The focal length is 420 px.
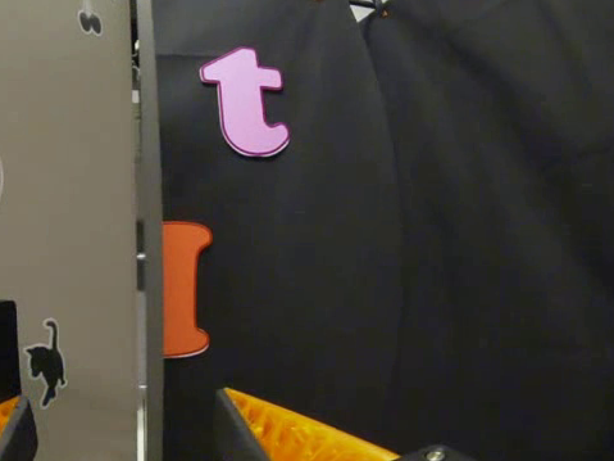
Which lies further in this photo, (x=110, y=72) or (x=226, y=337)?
(x=226, y=337)

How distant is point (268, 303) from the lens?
83.0 centimetres

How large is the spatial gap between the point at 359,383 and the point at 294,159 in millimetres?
565

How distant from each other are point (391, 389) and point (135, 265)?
78.4cm

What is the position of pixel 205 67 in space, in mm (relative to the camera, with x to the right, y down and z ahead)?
(-192, -394, 798)

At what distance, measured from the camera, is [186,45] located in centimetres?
78.9

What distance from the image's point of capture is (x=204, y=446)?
2.547 feet

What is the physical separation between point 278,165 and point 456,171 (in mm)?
386

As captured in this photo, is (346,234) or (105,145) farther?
(346,234)

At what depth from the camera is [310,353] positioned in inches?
33.31

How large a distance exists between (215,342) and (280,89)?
24.39 inches

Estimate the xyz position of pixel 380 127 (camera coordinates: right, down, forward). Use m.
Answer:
(0.184, -0.251, 0.916)

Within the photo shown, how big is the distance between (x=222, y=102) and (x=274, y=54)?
198 mm

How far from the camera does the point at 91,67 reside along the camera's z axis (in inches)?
9.54

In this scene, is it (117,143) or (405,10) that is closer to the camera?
(117,143)

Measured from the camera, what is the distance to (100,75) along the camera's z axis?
10.07 inches

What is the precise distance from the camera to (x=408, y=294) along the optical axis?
2.965 feet

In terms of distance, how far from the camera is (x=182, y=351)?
0.781 metres

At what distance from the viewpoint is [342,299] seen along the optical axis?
0.870 m

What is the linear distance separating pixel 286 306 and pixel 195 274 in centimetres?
20.4

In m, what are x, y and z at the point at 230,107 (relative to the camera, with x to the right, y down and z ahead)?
(-0.148, -0.289, 0.813)
